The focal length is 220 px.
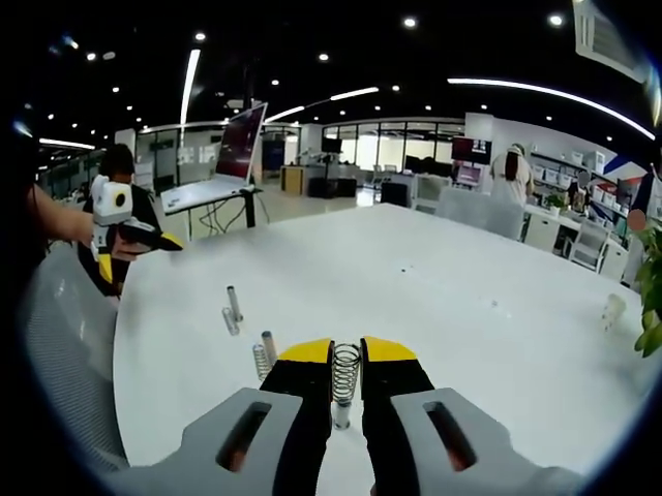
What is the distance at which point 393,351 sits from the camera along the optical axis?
0.292 feet

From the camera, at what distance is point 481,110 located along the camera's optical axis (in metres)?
3.52

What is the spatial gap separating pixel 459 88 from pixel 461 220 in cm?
381.2

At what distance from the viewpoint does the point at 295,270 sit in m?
0.46

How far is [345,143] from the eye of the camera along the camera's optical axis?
5335 millimetres

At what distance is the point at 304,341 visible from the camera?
276 millimetres

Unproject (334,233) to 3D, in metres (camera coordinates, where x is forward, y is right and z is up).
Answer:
(0.702, -0.016, 0.032)

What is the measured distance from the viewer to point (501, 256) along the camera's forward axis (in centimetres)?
57.3

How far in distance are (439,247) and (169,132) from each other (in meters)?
5.96

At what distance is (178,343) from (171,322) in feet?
0.18

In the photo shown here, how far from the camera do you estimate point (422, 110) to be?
460.5 cm

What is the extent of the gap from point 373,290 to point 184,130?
5915 millimetres

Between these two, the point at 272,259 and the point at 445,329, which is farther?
the point at 272,259

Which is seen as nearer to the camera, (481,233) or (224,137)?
(224,137)

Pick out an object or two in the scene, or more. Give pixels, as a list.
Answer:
- spring (347, 373)

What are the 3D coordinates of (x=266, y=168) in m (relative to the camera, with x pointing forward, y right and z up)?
(5.281, -1.911, 1.929)

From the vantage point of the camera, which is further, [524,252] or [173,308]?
[524,252]

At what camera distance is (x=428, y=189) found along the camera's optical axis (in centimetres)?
236.6
